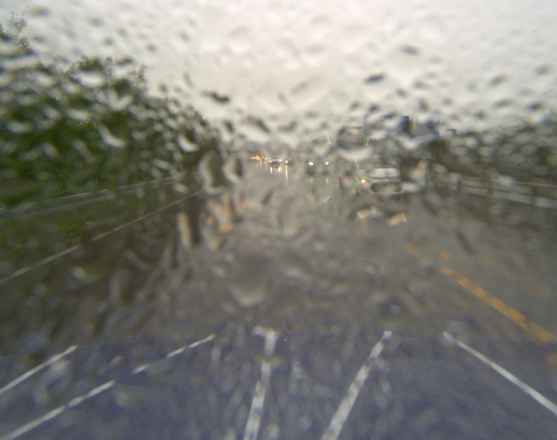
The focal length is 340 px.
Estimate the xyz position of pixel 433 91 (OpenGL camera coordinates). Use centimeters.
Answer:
(3096, 2574, -6402)

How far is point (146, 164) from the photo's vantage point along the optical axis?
2126 cm

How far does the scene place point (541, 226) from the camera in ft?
22.8

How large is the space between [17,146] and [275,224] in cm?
925

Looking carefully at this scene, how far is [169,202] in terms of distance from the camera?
44.9 feet

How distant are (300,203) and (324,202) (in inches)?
36.7

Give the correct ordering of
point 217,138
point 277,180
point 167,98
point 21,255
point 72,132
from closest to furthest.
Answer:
1. point 21,255
2. point 72,132
3. point 277,180
4. point 167,98
5. point 217,138

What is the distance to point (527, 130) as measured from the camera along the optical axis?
4934 centimetres

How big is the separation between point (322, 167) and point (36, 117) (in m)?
23.4

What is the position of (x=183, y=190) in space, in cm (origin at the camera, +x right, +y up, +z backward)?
(-465, 149, -1630)

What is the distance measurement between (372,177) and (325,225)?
4.90m

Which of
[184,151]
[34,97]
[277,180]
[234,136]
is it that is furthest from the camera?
[234,136]

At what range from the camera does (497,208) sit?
332 inches

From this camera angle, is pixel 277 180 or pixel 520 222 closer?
pixel 520 222

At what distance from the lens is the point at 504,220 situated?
808cm

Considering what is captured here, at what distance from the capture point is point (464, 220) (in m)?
10.1

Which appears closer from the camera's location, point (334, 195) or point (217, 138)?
point (334, 195)

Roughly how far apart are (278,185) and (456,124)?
204 ft

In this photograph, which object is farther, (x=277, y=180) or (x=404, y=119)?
(x=404, y=119)

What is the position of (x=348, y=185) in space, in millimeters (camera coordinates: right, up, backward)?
(2737, 1414, -13206)

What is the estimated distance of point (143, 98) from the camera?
1857 cm

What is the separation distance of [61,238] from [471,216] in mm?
10118

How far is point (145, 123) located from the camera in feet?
71.7
